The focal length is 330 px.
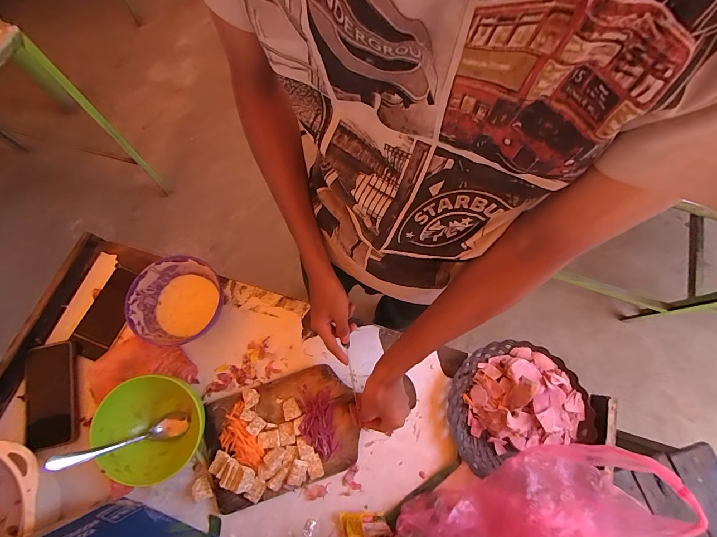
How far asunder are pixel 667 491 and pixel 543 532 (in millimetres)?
562

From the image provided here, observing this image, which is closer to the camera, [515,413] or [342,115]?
[342,115]

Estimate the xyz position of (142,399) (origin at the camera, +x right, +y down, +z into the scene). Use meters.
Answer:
(-0.336, 0.204, 0.511)

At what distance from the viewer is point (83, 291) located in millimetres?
617

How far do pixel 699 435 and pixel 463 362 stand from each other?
49.27 inches

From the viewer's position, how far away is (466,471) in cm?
51.9

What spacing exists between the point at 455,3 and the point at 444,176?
13.5 cm

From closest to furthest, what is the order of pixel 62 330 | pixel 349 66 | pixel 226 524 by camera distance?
pixel 349 66 < pixel 226 524 < pixel 62 330

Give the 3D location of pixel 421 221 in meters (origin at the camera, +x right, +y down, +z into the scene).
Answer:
(0.059, -0.043, 0.304)

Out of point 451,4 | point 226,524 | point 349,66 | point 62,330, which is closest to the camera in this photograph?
point 451,4

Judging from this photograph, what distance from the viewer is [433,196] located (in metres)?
0.291

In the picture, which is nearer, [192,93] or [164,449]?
[164,449]

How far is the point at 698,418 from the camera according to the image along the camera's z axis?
119.6cm

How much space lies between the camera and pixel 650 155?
0.577 ft

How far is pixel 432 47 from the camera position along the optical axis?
18.0 centimetres

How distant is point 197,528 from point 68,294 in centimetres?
46.4

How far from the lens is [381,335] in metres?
0.599

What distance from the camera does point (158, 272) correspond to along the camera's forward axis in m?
0.574

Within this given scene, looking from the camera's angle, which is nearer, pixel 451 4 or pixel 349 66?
pixel 451 4

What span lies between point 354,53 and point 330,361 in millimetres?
490

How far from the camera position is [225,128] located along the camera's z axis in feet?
5.567

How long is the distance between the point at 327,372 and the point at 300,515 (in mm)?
217

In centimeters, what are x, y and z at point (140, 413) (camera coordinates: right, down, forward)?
(-34.5, 22.9, 51.9)
